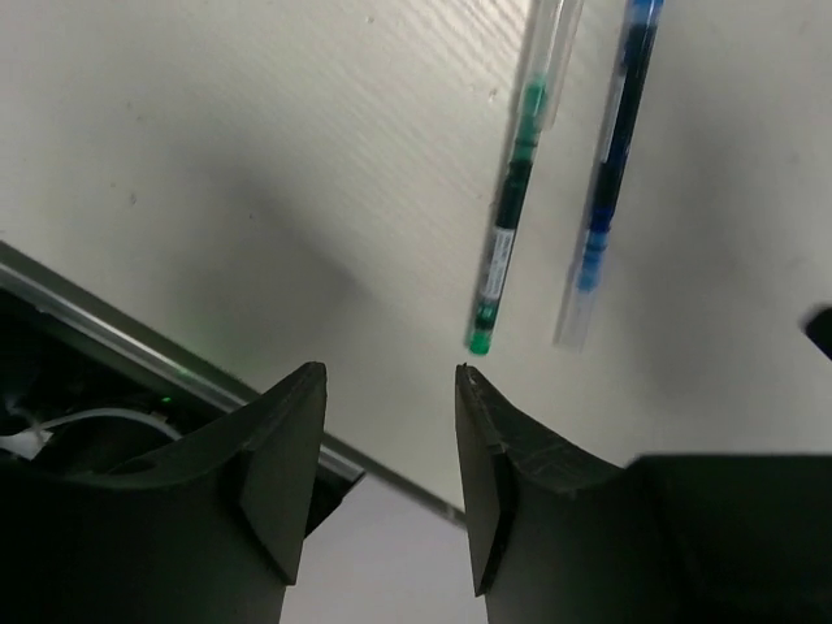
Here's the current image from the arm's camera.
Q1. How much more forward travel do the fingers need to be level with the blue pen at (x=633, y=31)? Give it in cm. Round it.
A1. In the pointing direction, the distance still to close between the jaws and the blue pen at (x=633, y=31) is 11 cm.

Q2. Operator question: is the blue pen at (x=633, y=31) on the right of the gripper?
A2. Yes.

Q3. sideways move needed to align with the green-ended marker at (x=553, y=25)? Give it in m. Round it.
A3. In the left-right direction, the green-ended marker at (x=553, y=25) is displaced from the claw by 0.06 m right.

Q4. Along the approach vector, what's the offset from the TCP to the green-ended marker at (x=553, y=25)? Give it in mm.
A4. Looking down the gripper's axis, the fingertips are behind the green-ended marker at (x=553, y=25) by 111 mm.

